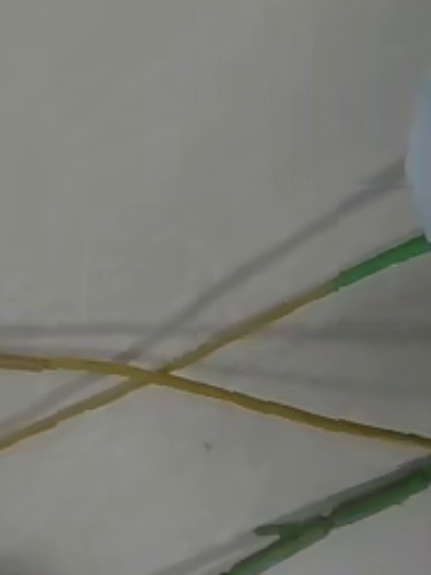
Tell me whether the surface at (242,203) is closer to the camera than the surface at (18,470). yep
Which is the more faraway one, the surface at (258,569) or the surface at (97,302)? the surface at (258,569)
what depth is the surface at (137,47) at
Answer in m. approximately 0.191m
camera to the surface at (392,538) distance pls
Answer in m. approximately 0.271m
